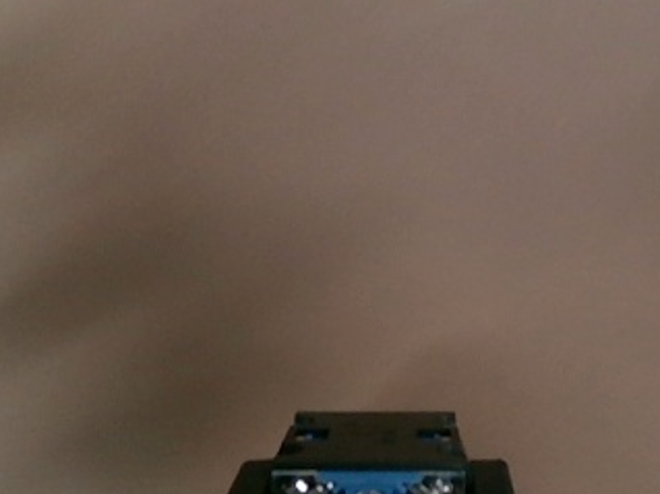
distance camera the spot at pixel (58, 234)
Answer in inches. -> roughly 16.9 inches
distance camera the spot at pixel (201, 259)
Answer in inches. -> roughly 16.9 inches
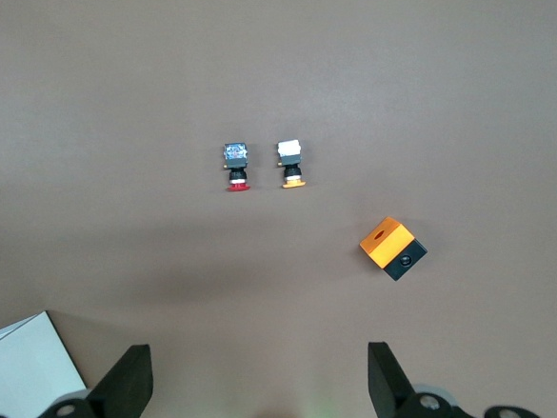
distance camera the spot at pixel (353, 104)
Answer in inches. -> roughly 24.3 inches
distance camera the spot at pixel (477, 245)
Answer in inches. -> roughly 25.7 inches
